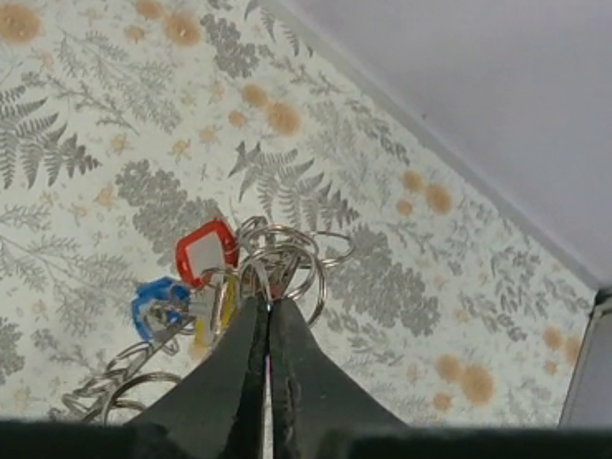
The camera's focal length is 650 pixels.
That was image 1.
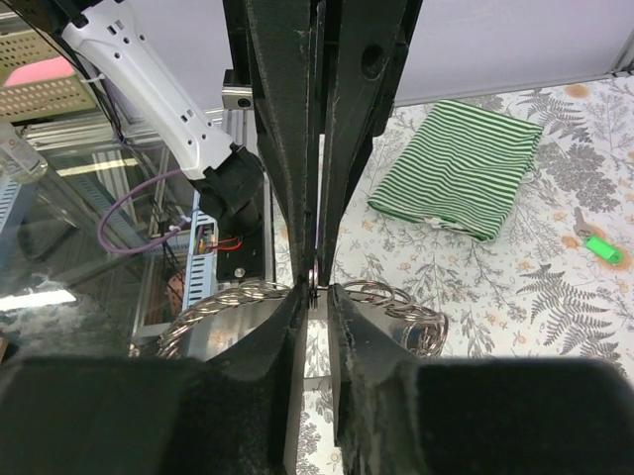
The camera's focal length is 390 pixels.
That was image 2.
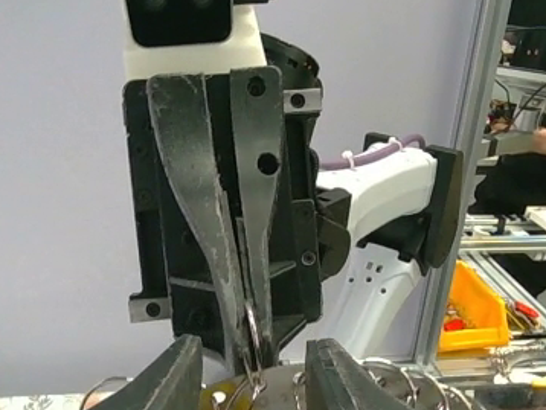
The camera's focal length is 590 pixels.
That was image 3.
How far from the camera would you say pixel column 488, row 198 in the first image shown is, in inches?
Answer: ~32.9 inches
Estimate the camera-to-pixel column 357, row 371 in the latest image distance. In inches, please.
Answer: ~4.4 inches
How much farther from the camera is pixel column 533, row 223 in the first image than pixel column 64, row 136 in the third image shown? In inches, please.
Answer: 5.3 inches
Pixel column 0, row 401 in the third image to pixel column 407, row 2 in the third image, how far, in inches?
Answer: ~28.8 inches
